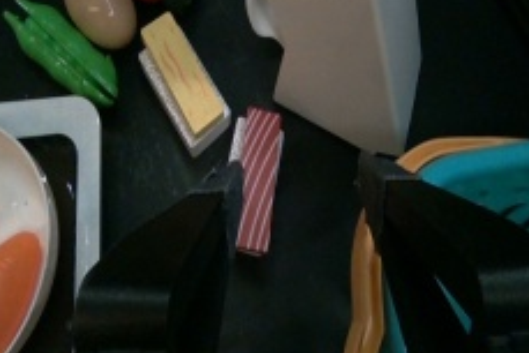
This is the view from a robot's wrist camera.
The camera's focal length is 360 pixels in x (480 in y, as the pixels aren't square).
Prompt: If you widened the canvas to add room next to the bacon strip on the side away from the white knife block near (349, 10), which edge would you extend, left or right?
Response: left

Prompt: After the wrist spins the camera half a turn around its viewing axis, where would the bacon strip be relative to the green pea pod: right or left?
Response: left

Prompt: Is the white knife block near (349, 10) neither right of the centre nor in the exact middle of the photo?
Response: no

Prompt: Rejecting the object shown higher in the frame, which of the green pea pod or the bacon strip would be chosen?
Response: the bacon strip

